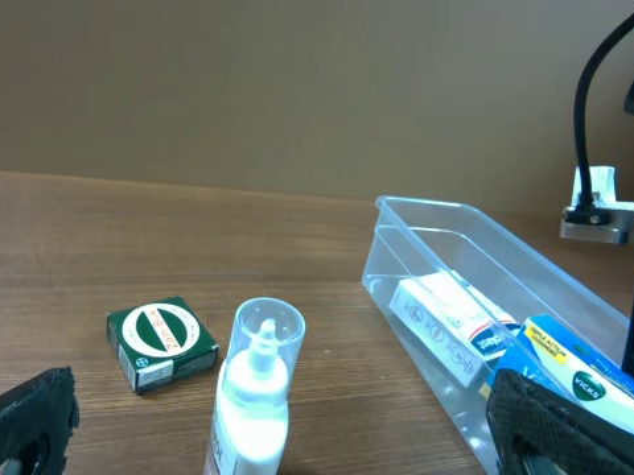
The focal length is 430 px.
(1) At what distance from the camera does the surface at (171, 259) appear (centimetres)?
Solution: About 43.8 cm.
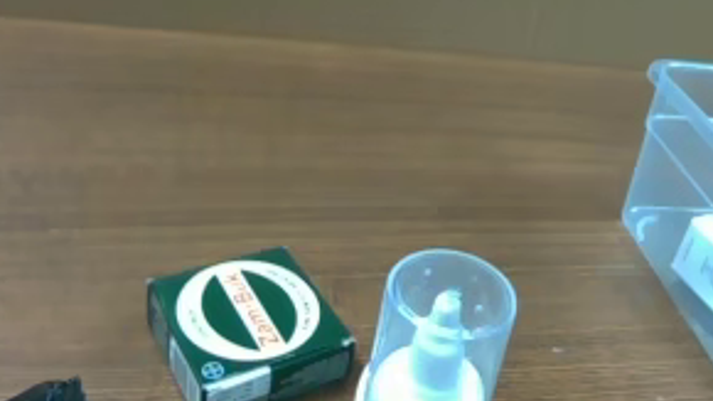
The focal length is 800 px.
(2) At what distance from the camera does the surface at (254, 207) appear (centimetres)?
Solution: About 43.8 cm.
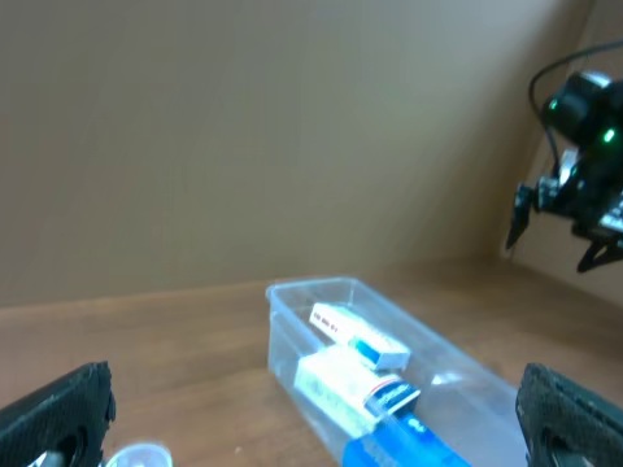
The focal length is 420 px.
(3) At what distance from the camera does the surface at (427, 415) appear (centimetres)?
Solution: About 43.3 cm.
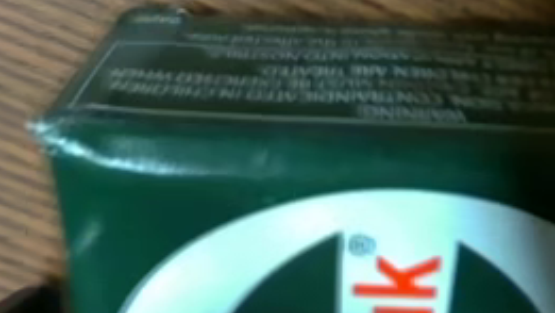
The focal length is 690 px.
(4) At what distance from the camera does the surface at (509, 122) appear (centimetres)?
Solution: About 5.8 cm.
